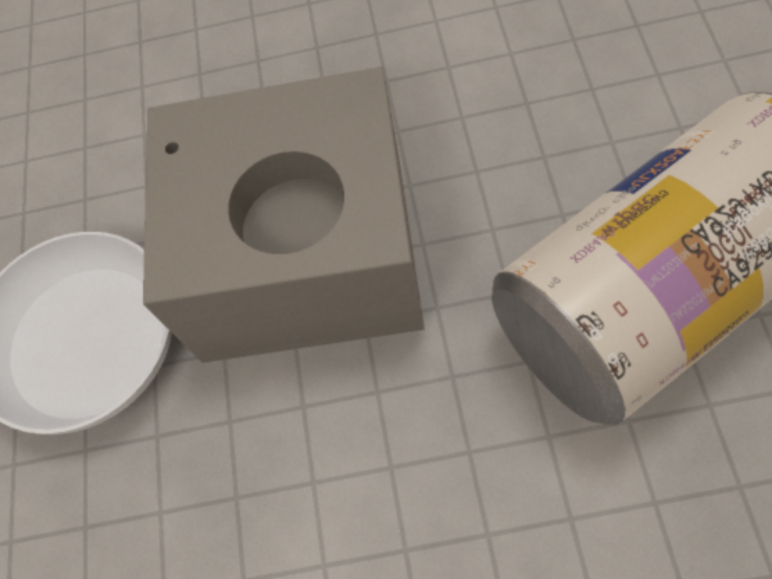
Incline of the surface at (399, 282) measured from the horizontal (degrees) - 90 degrees
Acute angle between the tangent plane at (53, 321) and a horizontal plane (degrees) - 0 degrees
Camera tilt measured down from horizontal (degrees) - 65 degrees
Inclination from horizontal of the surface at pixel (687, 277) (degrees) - 27 degrees
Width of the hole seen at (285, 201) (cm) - 4 cm
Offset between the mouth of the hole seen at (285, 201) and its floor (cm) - 2 cm
